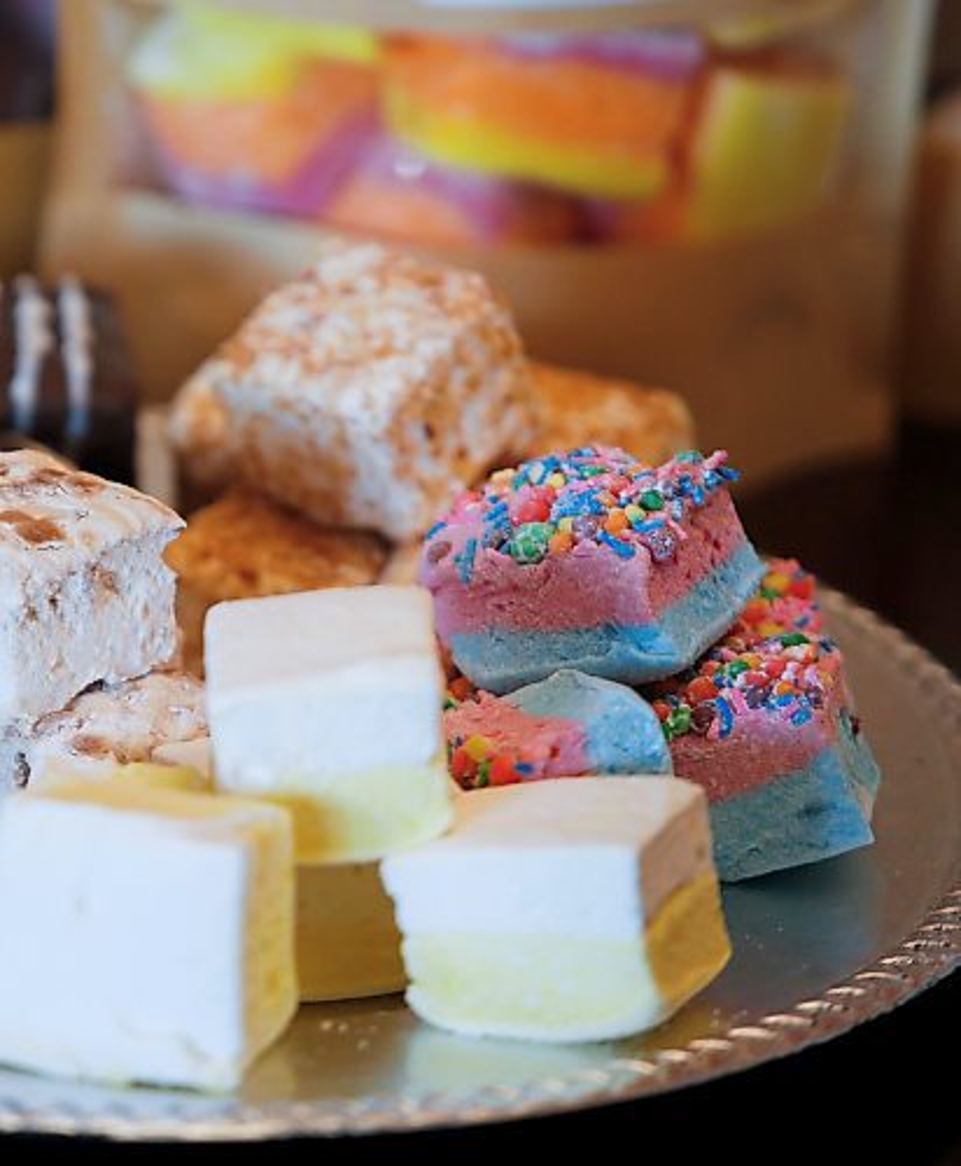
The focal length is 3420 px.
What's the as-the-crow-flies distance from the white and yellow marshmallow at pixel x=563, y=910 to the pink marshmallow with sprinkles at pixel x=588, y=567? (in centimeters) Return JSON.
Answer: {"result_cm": 6.1}
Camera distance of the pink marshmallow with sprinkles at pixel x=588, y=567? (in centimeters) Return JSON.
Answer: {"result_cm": 43.9}
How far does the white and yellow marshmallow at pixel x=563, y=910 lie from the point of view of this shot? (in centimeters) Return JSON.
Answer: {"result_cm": 39.3}
